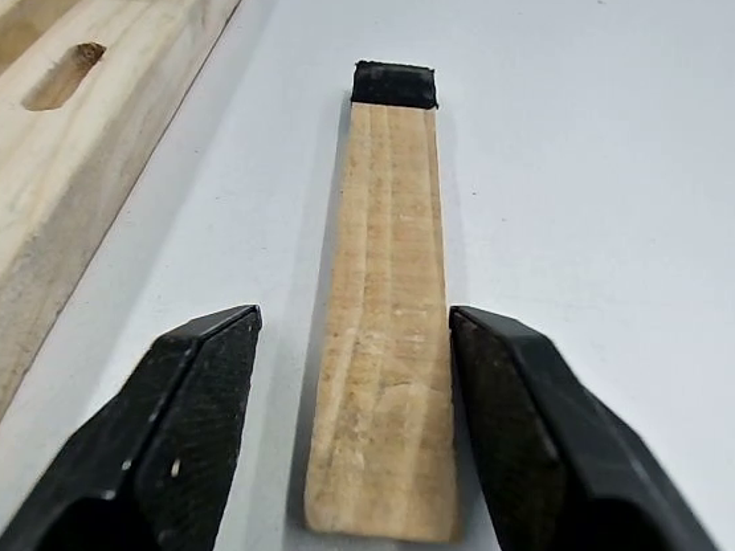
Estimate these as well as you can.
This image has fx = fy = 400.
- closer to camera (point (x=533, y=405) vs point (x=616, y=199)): Point (x=533, y=405).
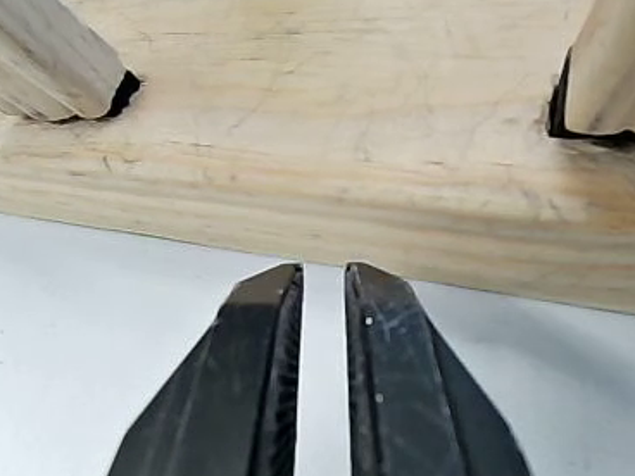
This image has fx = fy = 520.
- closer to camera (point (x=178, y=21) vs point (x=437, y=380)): Point (x=437, y=380).
